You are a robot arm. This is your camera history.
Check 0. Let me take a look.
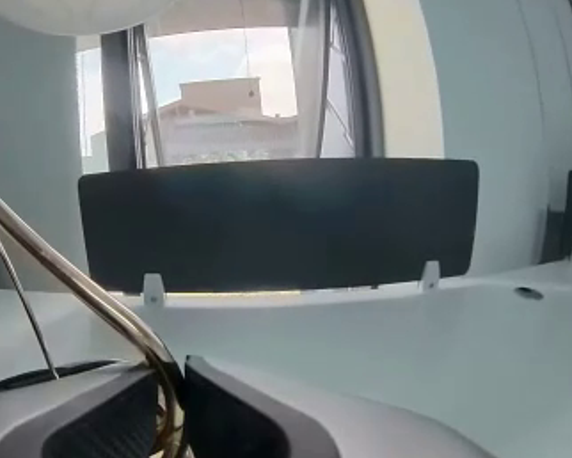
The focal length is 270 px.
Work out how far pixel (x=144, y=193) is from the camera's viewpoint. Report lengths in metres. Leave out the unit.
0.403
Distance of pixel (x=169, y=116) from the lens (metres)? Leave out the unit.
0.796
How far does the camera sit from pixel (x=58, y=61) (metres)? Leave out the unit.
0.453
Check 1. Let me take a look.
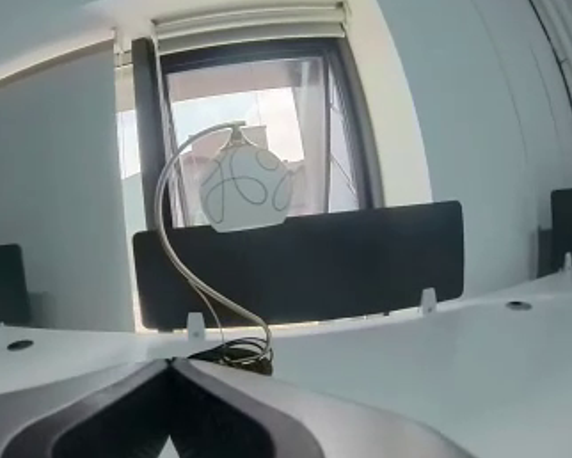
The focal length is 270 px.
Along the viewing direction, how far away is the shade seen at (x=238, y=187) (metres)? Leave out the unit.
0.323
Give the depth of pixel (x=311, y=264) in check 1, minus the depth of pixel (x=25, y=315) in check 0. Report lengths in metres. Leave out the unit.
0.267
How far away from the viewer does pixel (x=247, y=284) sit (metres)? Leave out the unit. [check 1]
0.565
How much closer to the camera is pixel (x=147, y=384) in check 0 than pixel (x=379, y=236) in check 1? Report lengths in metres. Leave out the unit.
0.531
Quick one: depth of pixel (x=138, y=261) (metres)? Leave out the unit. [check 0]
0.424
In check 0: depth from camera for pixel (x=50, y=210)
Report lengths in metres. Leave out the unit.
0.512
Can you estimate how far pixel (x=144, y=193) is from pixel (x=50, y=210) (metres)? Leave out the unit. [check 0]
0.380
